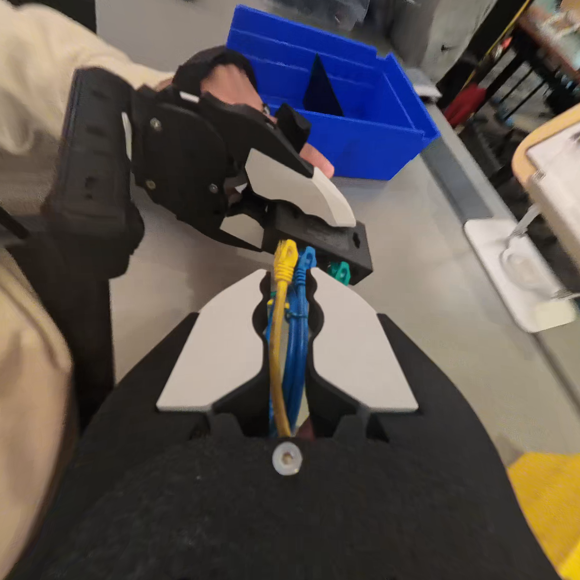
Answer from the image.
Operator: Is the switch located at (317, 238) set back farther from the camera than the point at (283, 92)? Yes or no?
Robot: No.
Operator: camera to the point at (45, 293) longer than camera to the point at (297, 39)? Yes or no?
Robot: No.
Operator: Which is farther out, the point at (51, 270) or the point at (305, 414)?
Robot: The point at (51, 270).
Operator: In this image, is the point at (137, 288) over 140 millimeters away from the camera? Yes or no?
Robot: Yes.
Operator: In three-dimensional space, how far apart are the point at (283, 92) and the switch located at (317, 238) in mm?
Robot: 436 millimeters.
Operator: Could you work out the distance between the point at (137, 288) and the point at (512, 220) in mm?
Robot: 725 millimeters.
